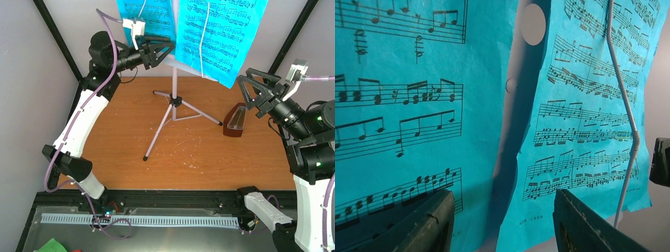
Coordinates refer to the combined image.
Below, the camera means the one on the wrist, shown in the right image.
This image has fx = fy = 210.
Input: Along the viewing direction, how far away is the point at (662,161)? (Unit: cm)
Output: I'd estimate 26.6 cm.
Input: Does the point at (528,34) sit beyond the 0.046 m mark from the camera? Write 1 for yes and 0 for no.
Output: 1
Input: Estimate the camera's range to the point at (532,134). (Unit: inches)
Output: About 4.8 in from the camera.
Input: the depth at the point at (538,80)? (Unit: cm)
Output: Estimated at 11.6 cm.
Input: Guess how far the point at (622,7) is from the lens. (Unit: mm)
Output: Around 156 mm.
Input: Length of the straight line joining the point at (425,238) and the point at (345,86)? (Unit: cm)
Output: I get 5.3 cm.
